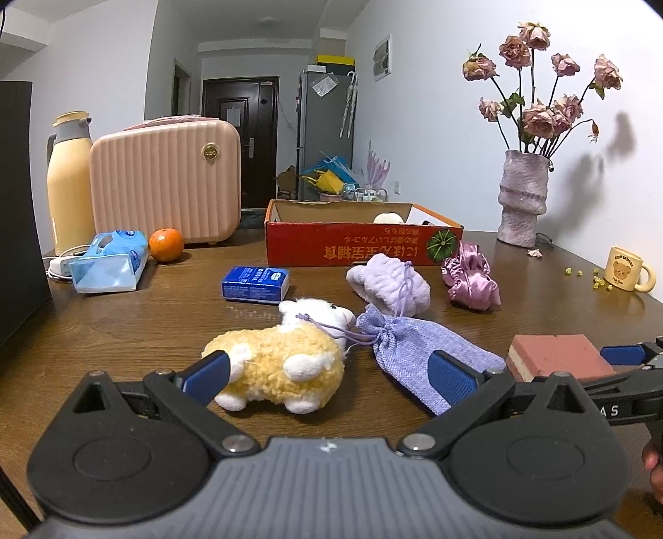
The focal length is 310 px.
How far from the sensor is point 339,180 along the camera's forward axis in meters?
2.64

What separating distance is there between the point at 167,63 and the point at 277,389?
11.452 feet

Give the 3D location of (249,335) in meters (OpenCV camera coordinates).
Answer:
(-0.055, 0.040, 0.207)

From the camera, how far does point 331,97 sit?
2732 mm

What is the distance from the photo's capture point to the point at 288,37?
343.5 centimetres

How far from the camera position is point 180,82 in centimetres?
312.4

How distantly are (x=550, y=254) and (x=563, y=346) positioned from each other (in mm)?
541

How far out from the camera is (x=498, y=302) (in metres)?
0.35

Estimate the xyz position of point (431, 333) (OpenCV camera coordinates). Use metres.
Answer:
(0.082, 0.045, 0.238)

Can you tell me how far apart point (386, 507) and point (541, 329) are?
37.8cm

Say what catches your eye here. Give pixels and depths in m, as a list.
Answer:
- fleecy plush toy (277, 360): 0.190 m

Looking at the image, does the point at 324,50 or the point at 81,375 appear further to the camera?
the point at 324,50

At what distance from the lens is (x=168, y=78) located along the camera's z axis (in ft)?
8.02

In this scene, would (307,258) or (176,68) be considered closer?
(307,258)

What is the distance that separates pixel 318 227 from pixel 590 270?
0.66m

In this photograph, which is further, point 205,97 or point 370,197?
point 205,97

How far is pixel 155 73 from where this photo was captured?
6.795 ft

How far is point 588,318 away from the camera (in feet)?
1.12
